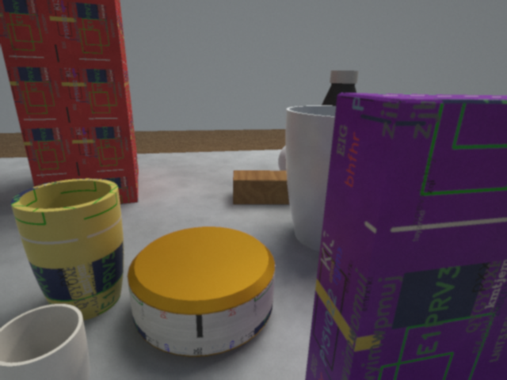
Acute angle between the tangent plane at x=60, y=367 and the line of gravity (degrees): 1
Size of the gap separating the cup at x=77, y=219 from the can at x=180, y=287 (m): 0.008
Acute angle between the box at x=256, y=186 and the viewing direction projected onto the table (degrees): 86
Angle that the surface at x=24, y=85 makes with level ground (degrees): 90
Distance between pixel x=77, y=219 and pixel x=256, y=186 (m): 0.207
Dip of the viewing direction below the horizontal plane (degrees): 20
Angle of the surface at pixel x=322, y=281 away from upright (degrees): 0
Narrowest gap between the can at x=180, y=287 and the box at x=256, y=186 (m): 0.118
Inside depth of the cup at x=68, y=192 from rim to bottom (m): 0.065
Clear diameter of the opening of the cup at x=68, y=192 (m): 0.044
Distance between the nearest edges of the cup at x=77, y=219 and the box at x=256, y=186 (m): 0.154
